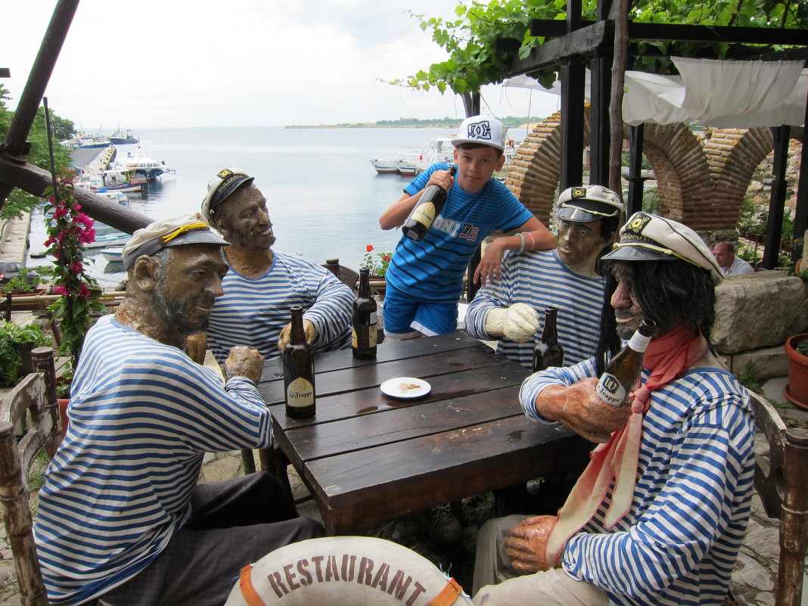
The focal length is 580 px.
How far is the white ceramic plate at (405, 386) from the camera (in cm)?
227.7
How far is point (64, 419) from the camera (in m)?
3.395
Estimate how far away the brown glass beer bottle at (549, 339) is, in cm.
236.7
